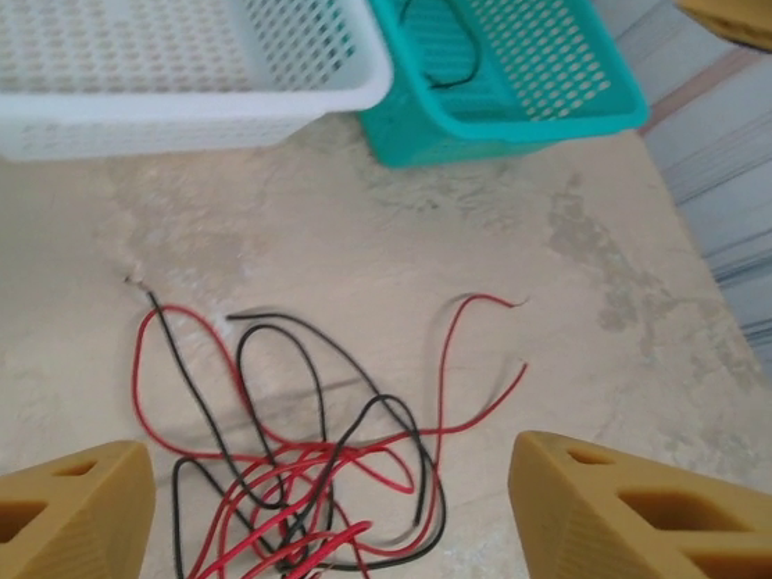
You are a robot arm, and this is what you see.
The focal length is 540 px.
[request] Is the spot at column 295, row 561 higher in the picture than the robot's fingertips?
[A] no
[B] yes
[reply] A
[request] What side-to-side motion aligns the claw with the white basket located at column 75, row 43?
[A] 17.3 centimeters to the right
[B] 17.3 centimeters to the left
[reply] B
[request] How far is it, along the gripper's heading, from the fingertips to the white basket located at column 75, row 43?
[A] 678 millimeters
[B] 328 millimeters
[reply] B
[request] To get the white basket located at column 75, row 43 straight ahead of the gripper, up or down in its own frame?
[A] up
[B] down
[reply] A
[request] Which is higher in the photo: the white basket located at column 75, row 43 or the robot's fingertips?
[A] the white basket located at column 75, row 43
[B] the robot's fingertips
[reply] A
